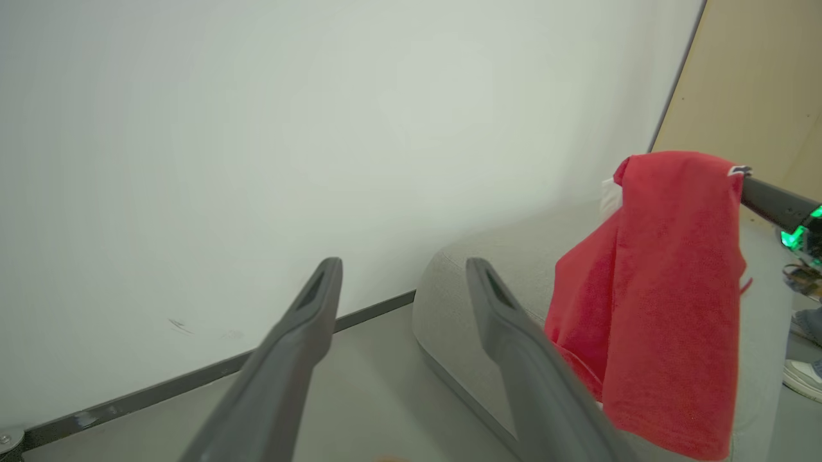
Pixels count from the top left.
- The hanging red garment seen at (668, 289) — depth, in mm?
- 246mm.
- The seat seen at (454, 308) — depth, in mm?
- 621mm.
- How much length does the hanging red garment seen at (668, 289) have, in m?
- 0.246m.
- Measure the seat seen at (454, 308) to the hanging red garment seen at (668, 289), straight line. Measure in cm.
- 40.4cm.
